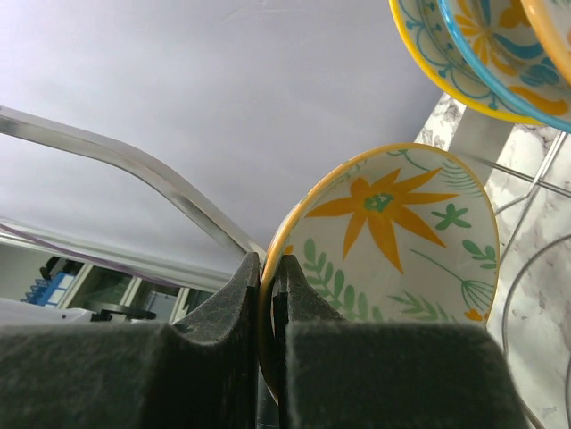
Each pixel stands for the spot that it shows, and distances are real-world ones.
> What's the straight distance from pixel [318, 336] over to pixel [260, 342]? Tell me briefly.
58 mm or so.
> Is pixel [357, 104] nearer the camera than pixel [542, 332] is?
No.
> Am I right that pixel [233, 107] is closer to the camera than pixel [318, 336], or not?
No.
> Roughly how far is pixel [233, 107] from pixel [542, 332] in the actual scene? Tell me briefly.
approx 399 mm
